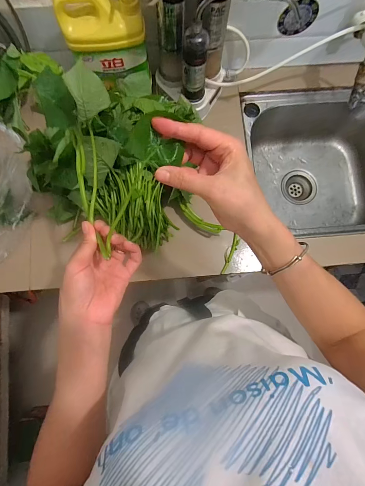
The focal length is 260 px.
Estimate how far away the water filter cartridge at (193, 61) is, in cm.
50.4
